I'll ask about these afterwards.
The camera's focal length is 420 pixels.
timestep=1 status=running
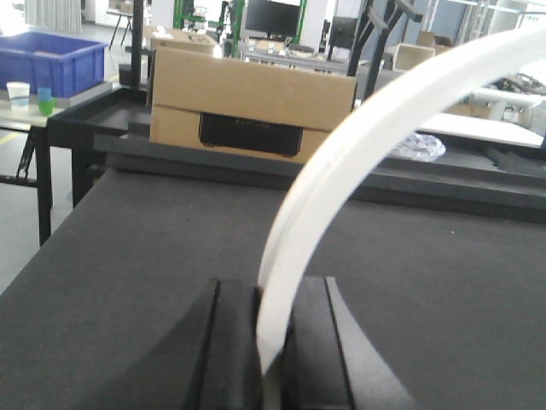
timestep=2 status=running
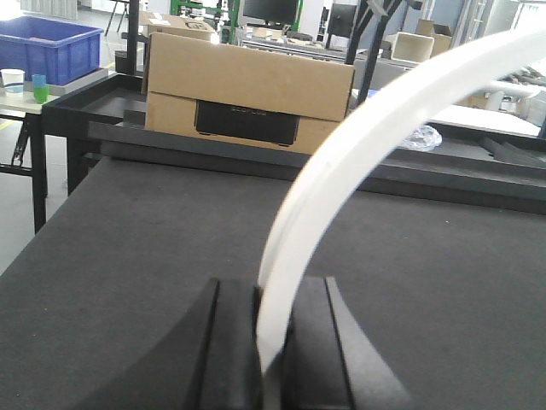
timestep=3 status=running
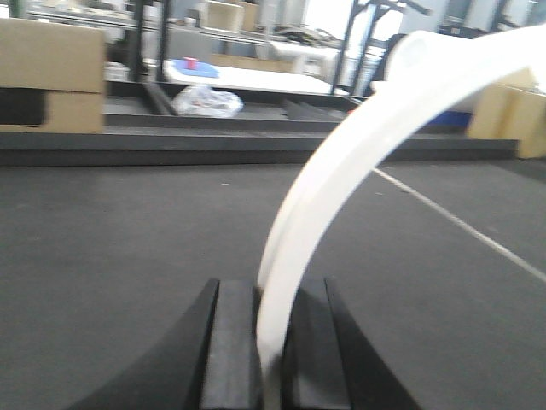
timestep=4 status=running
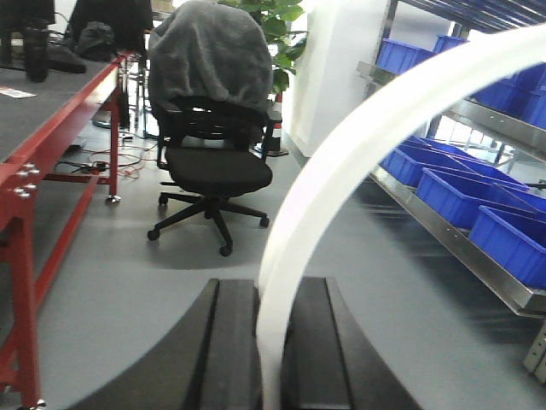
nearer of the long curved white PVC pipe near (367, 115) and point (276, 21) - the long curved white PVC pipe near (367, 115)
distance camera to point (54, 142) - 112 centimeters
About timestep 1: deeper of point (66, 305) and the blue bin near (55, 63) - the blue bin near (55, 63)
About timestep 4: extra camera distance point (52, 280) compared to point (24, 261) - 69 centimeters
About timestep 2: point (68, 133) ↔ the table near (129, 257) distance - 81 centimeters
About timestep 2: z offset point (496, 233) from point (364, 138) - 87 centimeters
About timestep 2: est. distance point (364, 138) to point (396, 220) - 89 centimeters
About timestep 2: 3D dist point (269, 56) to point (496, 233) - 64 centimeters
